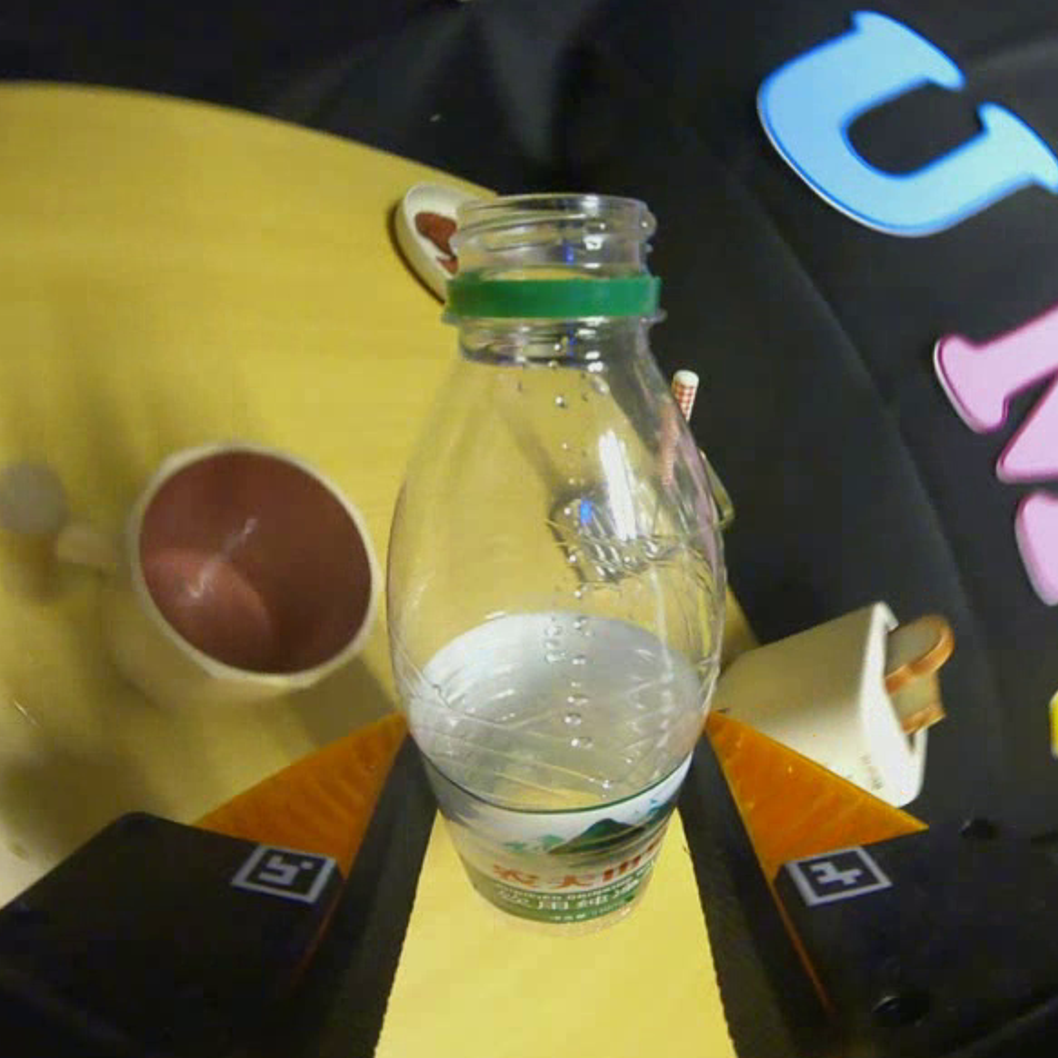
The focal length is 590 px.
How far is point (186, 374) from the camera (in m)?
0.261
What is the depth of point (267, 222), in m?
0.374
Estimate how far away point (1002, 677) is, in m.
0.521
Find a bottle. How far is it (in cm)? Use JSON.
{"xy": [556, 581], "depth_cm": 8.7}
